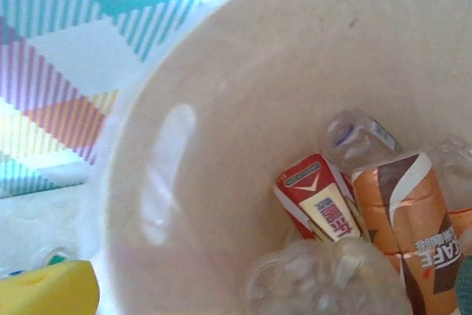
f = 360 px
(1) How much more must the gripper move forward for its fingers to be level with the bin at (257, 56)?
Solution: Something like 18.6 centimeters.
(2) Does the end effector need a leftward or rightward shift to align with the bin at (257, 56)?
Solution: Left, as far as I can tell.
(3) How much up-down offset separates the bin at (257, 56) from the TCP's approach line in the tool frame?
Solution: Target offset 1.3 centimeters up.
